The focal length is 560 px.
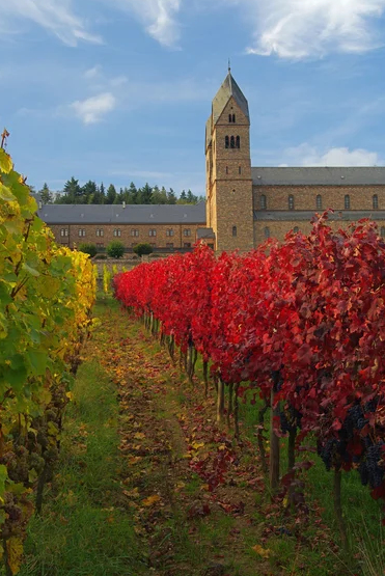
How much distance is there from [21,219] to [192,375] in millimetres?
7480

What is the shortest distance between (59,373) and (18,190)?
252 centimetres

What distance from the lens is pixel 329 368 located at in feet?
13.3

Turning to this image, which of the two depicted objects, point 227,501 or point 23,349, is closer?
point 23,349

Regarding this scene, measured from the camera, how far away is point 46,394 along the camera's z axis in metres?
3.56

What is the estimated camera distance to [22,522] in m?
3.03

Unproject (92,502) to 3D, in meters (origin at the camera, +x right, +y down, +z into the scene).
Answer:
(-0.85, 1.84, 4.85)

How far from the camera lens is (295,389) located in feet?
14.3

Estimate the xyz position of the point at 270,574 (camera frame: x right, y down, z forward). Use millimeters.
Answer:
(544, 2002, 3953)

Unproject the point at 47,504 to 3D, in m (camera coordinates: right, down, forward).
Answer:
(-1.17, 1.75, 4.56)

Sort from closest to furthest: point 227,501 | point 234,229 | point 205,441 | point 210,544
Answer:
point 210,544 → point 227,501 → point 205,441 → point 234,229

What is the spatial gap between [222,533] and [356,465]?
50.9 inches

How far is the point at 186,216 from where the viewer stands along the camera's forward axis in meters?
71.6

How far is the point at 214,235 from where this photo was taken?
54.4m

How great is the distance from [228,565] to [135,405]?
4.69 meters

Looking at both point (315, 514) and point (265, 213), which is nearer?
point (315, 514)

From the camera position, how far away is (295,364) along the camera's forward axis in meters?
4.18

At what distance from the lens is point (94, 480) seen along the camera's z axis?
5.28 m

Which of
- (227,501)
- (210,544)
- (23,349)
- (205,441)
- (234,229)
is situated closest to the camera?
(23,349)

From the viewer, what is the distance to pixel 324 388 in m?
3.88

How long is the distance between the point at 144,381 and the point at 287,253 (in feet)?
22.1

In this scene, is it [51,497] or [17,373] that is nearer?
[17,373]

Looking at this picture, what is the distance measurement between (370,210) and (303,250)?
59407 mm
